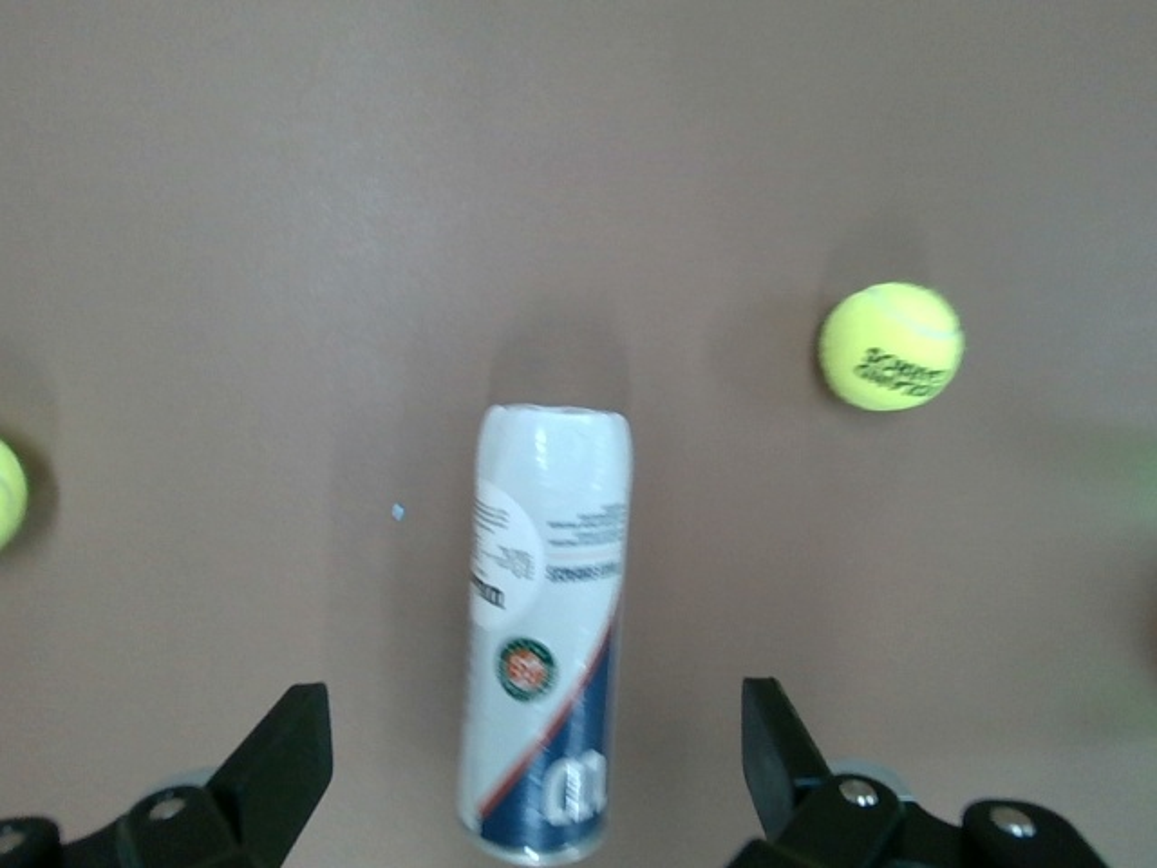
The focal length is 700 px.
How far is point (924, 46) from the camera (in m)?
0.40
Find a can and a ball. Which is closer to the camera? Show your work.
Can: at (545, 624), depth ≈ 31.7 cm
Ball: at (890, 346), depth ≈ 34.9 cm
Comparison: 31.7 < 34.9
Answer: can
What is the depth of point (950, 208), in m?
0.41
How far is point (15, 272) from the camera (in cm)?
32.4
